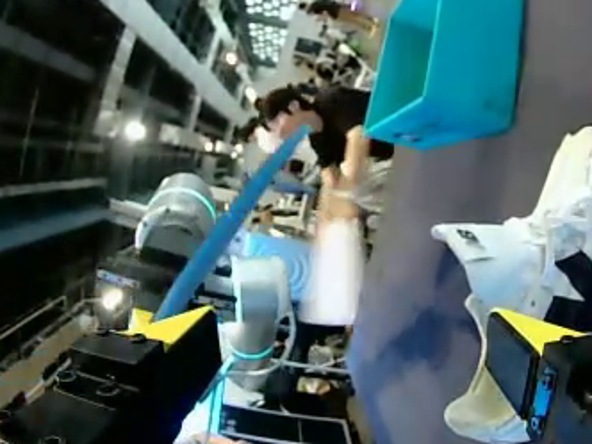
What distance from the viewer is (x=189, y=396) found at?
3.83 inches

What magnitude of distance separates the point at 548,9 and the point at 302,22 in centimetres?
680.8

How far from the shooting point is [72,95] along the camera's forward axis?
5014mm

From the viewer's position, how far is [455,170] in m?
0.60

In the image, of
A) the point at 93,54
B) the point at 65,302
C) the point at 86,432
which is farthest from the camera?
the point at 65,302

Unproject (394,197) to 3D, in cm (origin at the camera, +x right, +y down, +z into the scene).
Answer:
(25.1, -6.2, 92.9)

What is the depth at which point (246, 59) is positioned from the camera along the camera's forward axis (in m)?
7.49

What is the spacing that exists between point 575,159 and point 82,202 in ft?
23.67

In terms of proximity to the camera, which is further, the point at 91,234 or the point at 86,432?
the point at 91,234

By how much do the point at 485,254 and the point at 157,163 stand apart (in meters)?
7.90

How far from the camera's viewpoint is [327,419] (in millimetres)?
3090

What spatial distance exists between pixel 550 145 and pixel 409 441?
0.53 m

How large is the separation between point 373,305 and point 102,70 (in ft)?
20.96

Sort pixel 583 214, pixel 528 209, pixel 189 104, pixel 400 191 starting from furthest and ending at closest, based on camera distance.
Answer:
pixel 189 104
pixel 400 191
pixel 528 209
pixel 583 214

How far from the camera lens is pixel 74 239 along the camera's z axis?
5868mm

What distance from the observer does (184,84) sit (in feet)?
24.09

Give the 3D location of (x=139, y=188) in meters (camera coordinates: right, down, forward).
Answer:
(-3.312, -0.629, 7.439)

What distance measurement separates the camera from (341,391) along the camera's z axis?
366.0 centimetres

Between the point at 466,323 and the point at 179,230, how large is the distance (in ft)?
1.30

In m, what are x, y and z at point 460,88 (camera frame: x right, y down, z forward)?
(0.212, -0.172, 0.430)

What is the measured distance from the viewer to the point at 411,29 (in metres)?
0.77

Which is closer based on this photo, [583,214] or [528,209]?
[583,214]
